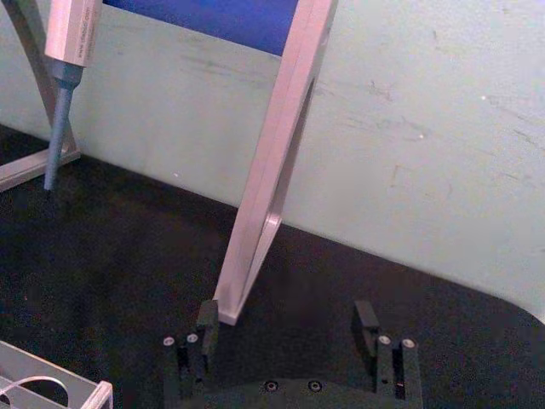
Say the depth of the point at (x=179, y=37).

357 millimetres.

How far apart are the point at (x=37, y=181) and the point at (x=110, y=280) in real space, point to point?

180 millimetres.

distance from camera to the point at (x=153, y=145)?

426 millimetres.

What's the distance from my viewpoint to the point at (x=110, y=280)?

290 millimetres.

